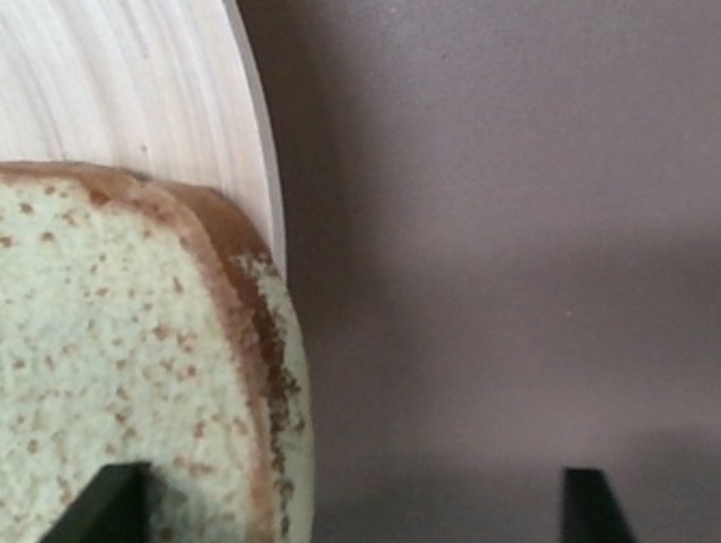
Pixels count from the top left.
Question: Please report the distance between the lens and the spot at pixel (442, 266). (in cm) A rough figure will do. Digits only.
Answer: 19

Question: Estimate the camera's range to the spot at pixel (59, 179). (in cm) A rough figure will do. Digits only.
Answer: 16

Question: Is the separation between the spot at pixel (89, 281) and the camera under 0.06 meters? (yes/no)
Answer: no

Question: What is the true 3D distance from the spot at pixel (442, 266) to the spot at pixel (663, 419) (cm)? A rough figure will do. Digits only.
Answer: 6

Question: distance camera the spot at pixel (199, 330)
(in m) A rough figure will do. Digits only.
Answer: 0.15

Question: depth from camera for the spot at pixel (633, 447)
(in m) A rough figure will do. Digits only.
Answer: 0.19

